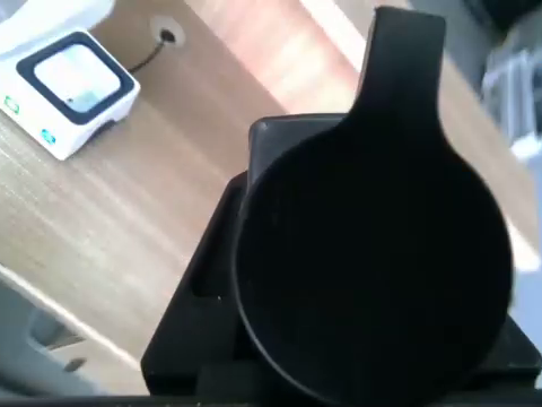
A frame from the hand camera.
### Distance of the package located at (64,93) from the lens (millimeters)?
371

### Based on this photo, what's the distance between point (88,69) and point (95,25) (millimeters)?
95

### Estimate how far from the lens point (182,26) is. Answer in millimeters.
570

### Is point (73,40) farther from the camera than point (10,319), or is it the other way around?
point (10,319)

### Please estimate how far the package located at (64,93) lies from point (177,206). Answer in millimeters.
178

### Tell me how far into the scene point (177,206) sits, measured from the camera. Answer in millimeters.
476

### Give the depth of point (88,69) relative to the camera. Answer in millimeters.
391

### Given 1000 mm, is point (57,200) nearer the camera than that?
yes

